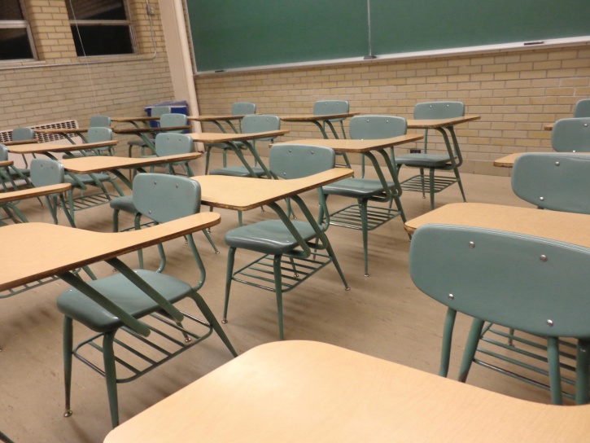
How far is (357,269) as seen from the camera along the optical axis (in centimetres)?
272

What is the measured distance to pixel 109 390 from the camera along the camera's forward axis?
1.41m

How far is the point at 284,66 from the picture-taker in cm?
588

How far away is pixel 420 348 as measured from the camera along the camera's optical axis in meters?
1.92

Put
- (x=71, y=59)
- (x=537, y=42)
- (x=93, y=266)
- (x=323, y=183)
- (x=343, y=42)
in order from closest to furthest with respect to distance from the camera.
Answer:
1. (x=323, y=183)
2. (x=93, y=266)
3. (x=537, y=42)
4. (x=343, y=42)
5. (x=71, y=59)

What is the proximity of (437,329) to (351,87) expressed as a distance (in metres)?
3.93

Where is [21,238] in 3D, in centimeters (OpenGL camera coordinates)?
(-91, -6, -146)

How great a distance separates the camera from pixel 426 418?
0.57 meters

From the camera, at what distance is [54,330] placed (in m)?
2.33

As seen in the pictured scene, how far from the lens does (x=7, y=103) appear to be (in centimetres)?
575

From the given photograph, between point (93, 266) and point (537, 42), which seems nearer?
point (93, 266)

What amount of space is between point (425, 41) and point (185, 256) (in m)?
3.32

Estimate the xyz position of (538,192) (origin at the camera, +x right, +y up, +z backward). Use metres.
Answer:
(0.91, 0.11, -1.64)

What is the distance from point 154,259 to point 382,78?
133 inches

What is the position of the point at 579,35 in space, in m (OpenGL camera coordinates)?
(2.41, 1.58, -3.72)

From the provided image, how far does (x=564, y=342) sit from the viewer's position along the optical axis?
4.54ft

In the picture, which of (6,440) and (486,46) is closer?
(6,440)

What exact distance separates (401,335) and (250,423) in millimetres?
1580

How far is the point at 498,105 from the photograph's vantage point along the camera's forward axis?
4348 millimetres

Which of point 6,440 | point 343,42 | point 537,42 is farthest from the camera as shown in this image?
point 343,42

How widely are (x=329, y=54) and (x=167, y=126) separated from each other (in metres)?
2.17

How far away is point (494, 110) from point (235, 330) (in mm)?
3590

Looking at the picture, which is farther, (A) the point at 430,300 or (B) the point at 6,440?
(A) the point at 430,300
